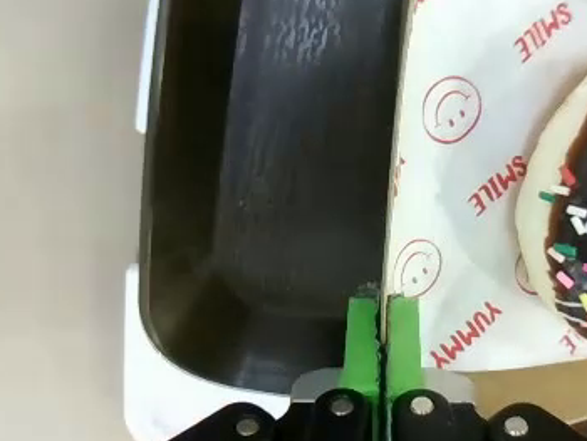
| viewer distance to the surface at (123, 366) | 48.7cm |
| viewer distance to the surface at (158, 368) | 46.7cm |
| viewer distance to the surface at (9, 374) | 49.8cm |
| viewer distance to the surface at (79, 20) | 37.9cm |
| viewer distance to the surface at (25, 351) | 48.6cm |
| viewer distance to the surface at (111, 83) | 39.5cm |
